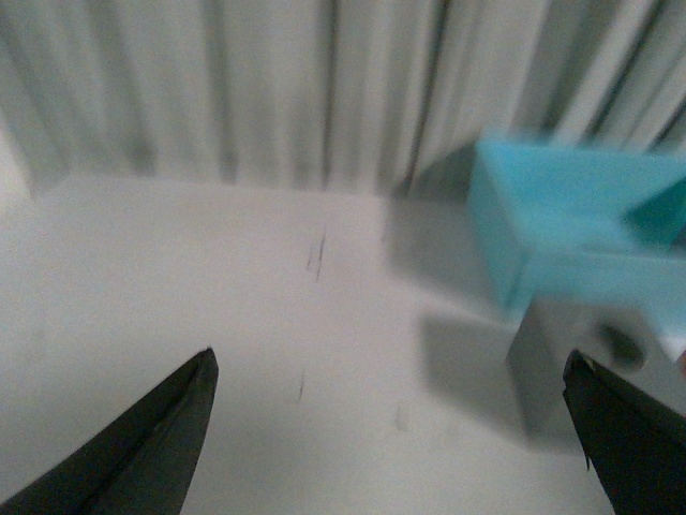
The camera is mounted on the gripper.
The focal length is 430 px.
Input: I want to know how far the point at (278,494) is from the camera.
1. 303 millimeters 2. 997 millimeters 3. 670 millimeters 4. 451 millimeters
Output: 1.
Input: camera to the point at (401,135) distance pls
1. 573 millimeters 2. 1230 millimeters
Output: 1.
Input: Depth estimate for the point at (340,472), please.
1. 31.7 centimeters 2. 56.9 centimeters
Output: 1.
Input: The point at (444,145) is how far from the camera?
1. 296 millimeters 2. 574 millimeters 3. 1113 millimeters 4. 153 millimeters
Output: 2.
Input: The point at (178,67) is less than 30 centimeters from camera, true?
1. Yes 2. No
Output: 2.
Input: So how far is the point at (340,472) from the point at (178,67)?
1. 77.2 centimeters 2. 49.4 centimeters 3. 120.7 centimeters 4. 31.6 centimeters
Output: 2.
